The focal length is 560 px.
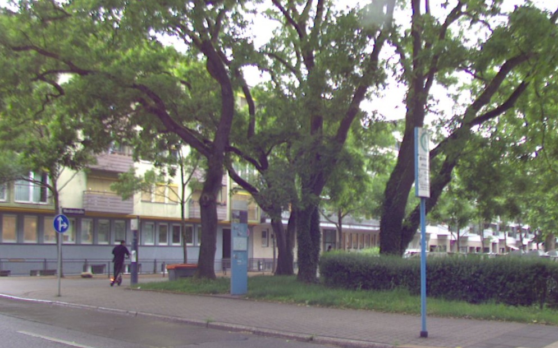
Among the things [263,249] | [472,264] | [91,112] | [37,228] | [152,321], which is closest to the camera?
[152,321]

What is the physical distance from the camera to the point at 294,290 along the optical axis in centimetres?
1570

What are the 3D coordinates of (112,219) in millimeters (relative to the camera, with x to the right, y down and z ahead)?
(-11917, 3204, 40508)

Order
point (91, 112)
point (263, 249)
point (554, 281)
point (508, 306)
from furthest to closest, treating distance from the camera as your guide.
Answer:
point (263, 249) > point (91, 112) > point (554, 281) > point (508, 306)

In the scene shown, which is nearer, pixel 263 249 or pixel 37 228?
pixel 37 228

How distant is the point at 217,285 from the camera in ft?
60.5

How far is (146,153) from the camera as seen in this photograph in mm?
31256

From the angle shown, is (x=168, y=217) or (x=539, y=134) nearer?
(x=539, y=134)

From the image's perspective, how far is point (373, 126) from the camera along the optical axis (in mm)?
23262

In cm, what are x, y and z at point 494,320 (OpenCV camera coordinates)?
(426, 281, 1074)

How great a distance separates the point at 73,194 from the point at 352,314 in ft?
97.0

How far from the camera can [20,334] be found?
9.85 m

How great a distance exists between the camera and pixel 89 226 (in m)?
39.4

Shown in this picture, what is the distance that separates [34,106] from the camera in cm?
2173

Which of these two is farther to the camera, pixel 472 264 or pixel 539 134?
pixel 539 134

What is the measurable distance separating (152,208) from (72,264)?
11.7 meters

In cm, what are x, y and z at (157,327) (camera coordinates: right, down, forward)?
(-251, 309, 1142)

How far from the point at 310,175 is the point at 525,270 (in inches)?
356

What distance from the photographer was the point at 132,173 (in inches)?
1347

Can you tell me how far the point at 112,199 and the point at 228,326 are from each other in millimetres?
29798

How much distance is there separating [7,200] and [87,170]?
6.18 metres

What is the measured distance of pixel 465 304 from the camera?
12757 millimetres

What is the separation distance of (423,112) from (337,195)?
6464 mm
